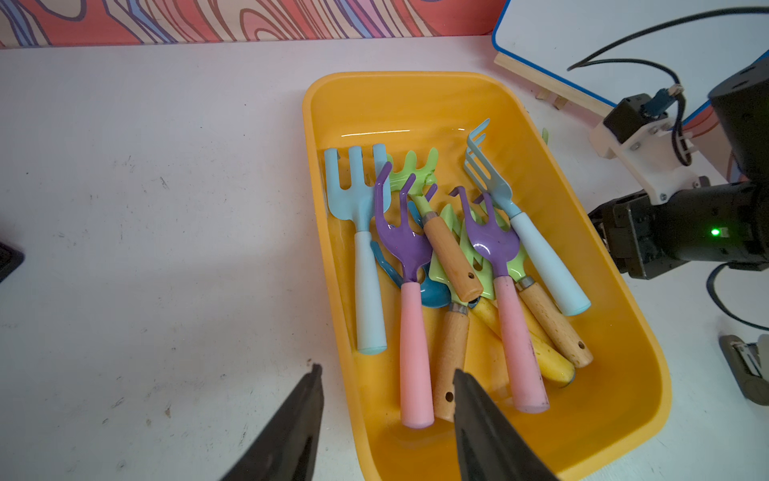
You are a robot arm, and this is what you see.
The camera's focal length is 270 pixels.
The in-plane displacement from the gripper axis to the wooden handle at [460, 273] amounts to 0.07 m to the right and 0.05 m down.
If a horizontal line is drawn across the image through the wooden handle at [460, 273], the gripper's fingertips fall below it.
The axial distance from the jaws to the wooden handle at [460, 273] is 0.13 m.
